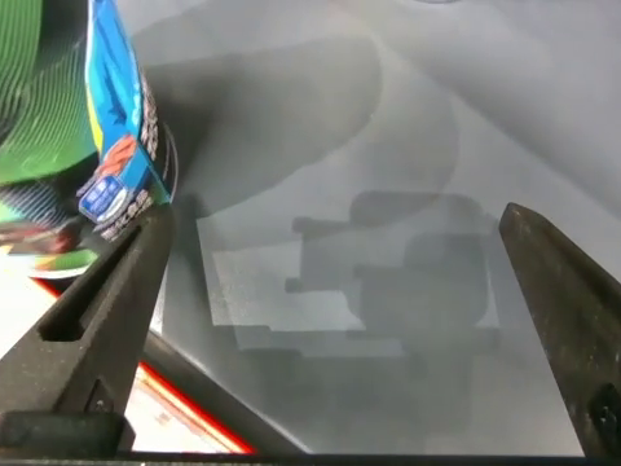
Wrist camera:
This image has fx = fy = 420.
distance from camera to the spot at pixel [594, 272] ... 93 mm
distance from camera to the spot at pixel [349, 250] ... 146 mm
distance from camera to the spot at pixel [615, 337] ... 81 mm
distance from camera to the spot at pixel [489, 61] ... 179 mm
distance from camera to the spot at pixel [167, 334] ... 131 mm
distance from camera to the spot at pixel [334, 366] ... 134 mm
